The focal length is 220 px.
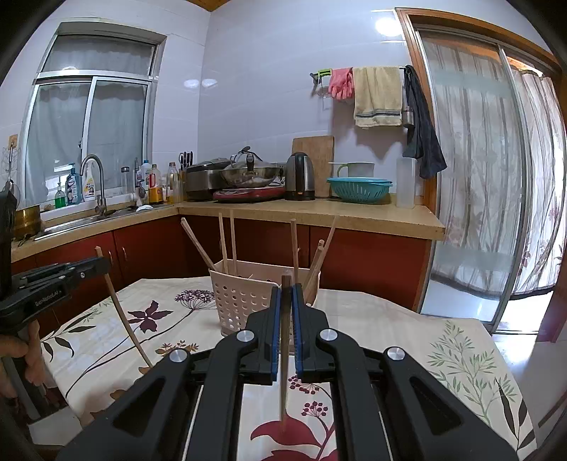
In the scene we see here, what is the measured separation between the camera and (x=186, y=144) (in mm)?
1573

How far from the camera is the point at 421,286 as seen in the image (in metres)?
0.558

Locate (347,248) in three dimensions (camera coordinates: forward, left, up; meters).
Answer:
(0.639, -0.188, -0.028)

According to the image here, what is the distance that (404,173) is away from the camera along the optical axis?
0.773 m

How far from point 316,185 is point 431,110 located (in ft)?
2.513

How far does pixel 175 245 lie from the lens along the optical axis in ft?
3.425

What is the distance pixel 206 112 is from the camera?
5.044 feet

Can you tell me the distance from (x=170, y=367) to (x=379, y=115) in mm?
1154

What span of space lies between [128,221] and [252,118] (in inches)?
41.23

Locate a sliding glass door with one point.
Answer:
[496, 177]

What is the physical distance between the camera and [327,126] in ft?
3.625

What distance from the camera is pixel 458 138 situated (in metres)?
0.893

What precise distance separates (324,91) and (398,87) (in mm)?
442

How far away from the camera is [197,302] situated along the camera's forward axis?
512 millimetres

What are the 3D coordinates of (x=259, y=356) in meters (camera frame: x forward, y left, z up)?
(0.070, 0.009, -0.042)

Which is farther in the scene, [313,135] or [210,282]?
[313,135]

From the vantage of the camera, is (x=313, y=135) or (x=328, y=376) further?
(x=313, y=135)

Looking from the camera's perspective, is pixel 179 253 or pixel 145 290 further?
pixel 179 253
